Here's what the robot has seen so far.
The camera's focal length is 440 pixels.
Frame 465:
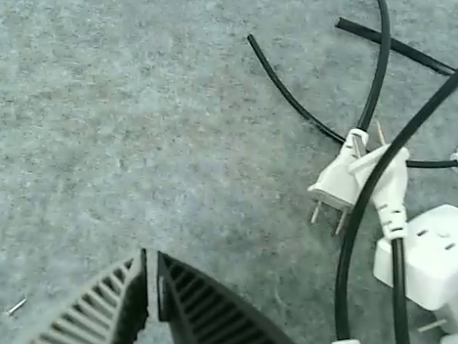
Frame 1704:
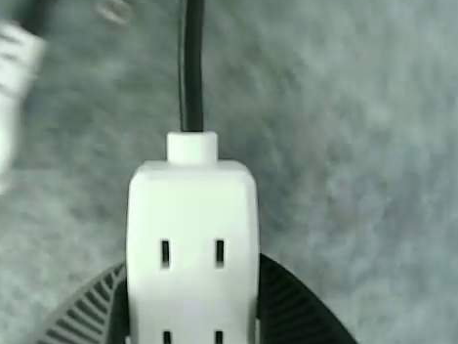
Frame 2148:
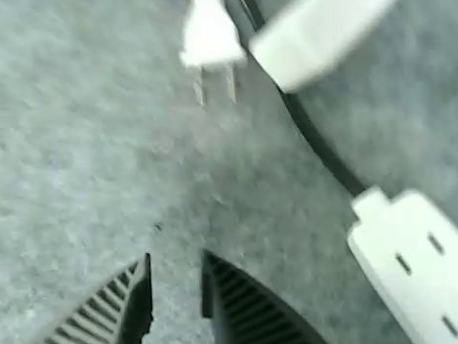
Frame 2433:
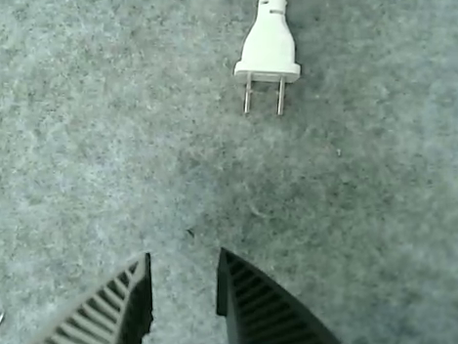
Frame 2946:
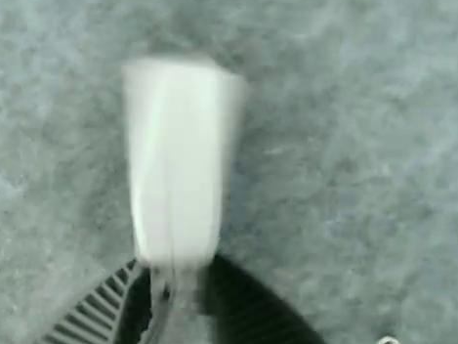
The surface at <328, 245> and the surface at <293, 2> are 6.5 centimeters apart.
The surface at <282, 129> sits 12.2 centimeters from the camera.
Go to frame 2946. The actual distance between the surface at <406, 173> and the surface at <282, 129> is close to 3.3 centimeters.
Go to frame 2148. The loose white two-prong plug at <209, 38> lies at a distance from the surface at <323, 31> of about 3.5 centimeters.
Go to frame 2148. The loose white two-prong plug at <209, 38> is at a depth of 13.6 centimeters.
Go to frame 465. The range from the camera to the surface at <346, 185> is 16.9 centimeters.
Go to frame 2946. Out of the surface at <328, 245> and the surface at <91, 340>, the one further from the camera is the surface at <328, 245>.
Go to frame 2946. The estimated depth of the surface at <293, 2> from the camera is 12.1 centimeters.
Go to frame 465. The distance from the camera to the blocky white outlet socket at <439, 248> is 15.0 centimeters.
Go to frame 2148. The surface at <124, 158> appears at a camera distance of 14.4 centimeters.
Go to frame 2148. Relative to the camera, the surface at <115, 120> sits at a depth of 14.5 centimeters.
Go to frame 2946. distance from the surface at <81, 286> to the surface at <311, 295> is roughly 6.6 centimeters
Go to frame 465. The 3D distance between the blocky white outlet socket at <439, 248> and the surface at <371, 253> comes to 3.1 centimeters.
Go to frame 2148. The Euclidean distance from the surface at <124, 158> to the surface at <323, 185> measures 6.5 centimeters.
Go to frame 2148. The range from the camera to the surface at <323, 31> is 12.0 centimeters.
